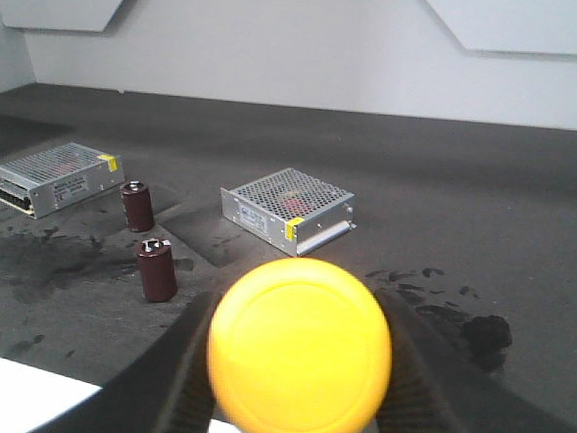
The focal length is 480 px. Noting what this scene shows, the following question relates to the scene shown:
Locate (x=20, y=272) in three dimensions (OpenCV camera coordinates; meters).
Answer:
(-0.267, 0.056, 0.491)

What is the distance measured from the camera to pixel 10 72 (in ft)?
3.648

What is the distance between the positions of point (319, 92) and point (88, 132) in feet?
1.434

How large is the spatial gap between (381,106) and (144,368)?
0.910 m

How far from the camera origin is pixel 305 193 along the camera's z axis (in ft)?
1.805

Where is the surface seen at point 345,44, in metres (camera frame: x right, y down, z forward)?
(0.106, -0.321, 0.899)

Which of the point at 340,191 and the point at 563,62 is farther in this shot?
the point at 563,62

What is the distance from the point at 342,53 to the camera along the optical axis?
909 millimetres

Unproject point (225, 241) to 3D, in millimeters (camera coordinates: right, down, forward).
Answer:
(-69, 28, 535)

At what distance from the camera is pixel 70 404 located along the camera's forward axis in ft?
1.059

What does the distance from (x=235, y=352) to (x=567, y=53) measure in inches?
34.20

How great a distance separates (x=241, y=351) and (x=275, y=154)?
66.8 centimetres

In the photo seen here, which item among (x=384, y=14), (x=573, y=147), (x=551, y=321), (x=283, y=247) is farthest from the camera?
(x=384, y=14)

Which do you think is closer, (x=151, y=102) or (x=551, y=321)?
(x=551, y=321)

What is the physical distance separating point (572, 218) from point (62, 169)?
24.66 inches

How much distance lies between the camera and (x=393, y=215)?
23.00 inches

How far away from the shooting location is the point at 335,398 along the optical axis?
0.101 metres

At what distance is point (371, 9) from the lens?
2.801ft

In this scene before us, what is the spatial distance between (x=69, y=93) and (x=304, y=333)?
3.701 ft

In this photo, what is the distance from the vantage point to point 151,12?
3.249 ft

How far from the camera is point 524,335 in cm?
40.3

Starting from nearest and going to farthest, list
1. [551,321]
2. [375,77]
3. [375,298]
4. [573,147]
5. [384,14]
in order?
1. [375,298]
2. [551,321]
3. [573,147]
4. [384,14]
5. [375,77]
